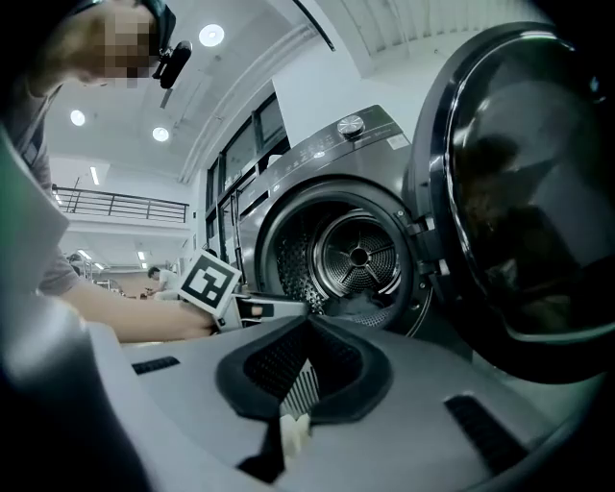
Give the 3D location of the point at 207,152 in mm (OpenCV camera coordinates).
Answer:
(-3140, -2869, 3584)

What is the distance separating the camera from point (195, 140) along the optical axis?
3.384 meters

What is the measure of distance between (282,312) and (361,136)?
0.395m

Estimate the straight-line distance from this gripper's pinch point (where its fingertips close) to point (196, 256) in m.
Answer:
0.146

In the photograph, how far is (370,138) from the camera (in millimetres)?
270

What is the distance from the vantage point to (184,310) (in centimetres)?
14.5

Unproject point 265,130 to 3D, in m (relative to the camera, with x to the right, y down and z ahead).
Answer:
(-0.920, -2.540, 2.702)

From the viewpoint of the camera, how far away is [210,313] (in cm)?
15.3

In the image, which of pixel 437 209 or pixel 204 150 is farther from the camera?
pixel 204 150

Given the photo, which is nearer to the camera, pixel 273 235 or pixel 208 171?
pixel 273 235

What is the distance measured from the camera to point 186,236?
3963 mm

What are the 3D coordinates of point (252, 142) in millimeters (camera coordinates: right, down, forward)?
(-1266, -2341, 2856)

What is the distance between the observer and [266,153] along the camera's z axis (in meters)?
2.228

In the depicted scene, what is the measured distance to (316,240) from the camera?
83.2 centimetres

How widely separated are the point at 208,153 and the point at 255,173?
2.779 metres

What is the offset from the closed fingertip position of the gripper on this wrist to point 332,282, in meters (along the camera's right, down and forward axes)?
(0.152, 0.170, 0.699)

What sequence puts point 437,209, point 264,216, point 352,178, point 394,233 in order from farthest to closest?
point 264,216 > point 352,178 > point 394,233 > point 437,209

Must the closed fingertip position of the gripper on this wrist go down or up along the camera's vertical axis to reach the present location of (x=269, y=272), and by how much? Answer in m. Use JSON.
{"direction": "down", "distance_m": 0.041}

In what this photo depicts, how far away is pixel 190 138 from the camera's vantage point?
324.3cm

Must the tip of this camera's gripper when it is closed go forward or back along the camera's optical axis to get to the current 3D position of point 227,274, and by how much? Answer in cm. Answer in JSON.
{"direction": "forward", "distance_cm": 6.2}

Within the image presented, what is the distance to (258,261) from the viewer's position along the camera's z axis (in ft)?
1.510

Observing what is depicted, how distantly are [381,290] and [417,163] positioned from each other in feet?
2.111

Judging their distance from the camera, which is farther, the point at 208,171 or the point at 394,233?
the point at 208,171

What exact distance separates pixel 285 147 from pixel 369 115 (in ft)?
7.773

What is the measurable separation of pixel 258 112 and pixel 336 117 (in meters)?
3.068

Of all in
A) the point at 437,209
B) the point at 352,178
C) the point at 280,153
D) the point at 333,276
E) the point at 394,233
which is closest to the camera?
the point at 437,209

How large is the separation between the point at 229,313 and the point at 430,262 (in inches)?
11.74
